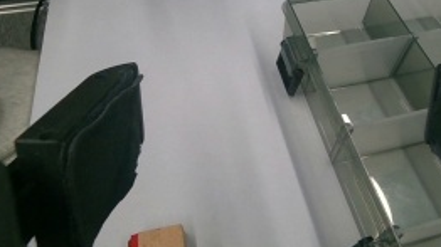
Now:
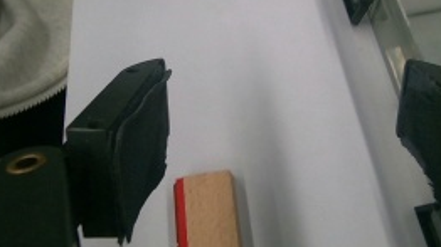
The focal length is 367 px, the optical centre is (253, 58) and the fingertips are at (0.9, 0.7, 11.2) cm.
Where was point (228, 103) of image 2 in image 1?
[181, 164]
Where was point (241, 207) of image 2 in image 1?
out of view
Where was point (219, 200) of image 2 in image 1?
out of view
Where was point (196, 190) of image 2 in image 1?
[149, 244]
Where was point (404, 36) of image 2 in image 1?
[329, 102]
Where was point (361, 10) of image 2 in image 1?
[295, 83]
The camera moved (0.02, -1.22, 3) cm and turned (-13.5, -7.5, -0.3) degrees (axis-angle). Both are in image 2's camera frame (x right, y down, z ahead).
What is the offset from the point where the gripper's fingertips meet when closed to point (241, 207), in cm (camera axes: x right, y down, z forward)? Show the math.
In image 1: out of view, so can't triangulate
Depth ≈ 16.2 cm
Right of the camera = (x - centre x) × depth / focal length = (241 - 253) × 16.2 / 367 = -0.5 cm
Down from the camera = (y - centre y) × depth / focal length = (207 - 58) × 16.2 / 367 = 6.6 cm
From the fingertips = (right, down, depth) - fingertips = (-0.5, 6.6, 16.2) - (0.9, 0.7, 11.2) = (-1.4, 5.9, 5.0) cm
Between the fingers? no
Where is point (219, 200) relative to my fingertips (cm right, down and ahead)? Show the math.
In image 1: out of view, so can't triangulate
Depth ≈ 14.9 cm
Right of the camera = (x - centre x) × depth / focal length = (219 - 253) × 14.9 / 367 = -1.4 cm
Down from the camera = (y - centre y) × depth / focal length = (200 - 58) × 14.9 / 367 = 5.8 cm
From the fingertips = (right, down, depth) - fingertips = (-1.4, 5.8, 14.9) - (0.9, 0.7, 11.2) = (-2.3, 5.1, 3.7) cm
Between the fingers? no
